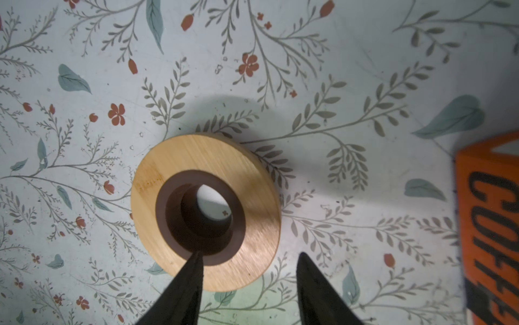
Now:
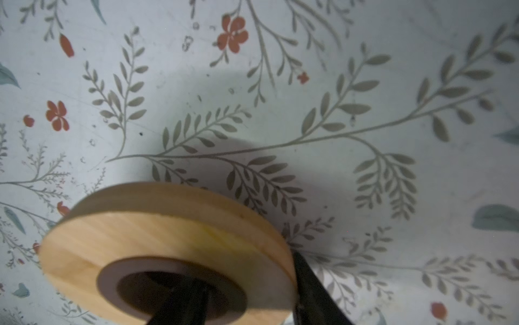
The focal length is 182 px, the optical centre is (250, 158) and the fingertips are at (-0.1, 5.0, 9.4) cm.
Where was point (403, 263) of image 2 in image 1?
[362, 223]
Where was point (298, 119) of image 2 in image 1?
[290, 120]
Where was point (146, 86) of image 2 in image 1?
[187, 95]
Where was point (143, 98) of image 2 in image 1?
[184, 103]
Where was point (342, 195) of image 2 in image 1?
[319, 173]
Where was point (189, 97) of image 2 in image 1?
[217, 104]
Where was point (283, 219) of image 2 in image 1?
[279, 192]
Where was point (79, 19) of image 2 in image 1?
[145, 50]
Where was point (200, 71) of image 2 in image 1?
[225, 87]
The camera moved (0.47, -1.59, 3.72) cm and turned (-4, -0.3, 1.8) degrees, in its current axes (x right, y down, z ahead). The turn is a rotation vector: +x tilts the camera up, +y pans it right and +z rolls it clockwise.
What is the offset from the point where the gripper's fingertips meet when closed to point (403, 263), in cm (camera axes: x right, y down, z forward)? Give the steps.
Match in image 1: (362, 223)
Lens distortion: small
Without the rotation = (362, 223) rotated by (4, 0.3, -1.8) degrees = (363, 206)
Disparity in y = 206 - 263 = -57 px
Pixels from centre = 206 - 158 = 48 px
Depth = (focal length * move down - pixels from centre * move ahead) / disparity = (182 * (-1.59) - 48 * 3.72) / (-57) = (-289.38 - 178.56) / (-57) = -467.94 / (-57) = 8.2 cm
Right of the camera ~ 6.9 cm
Down from the camera ~ 4.5 cm
Offset = (right, down, depth) - fingertips = (6.9, 4.5, 8.2) - (-0.1, 5.0, 9.4) = (7.0, -0.5, -1.2) cm
Between the fingers? no
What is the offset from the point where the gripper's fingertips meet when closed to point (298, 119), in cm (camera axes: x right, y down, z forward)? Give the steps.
Match in image 1: (290, 120)
Lens distortion: small, but non-square pixels can throw off triangulation
Depth by eye ~ 7.7 cm
Right of the camera = (x - centre x) * depth / focal length = (298 - 250) * 7.7 / 182 = 2.0 cm
Down from the camera = (y - centre y) * depth / focal length = (119 - 158) * 7.7 / 182 = -1.7 cm
Offset = (right, down, depth) - fingertips = (2.0, -1.7, 7.7) - (-0.1, 5.0, 9.4) = (2.1, -6.7, -1.7) cm
Between the fingers? no
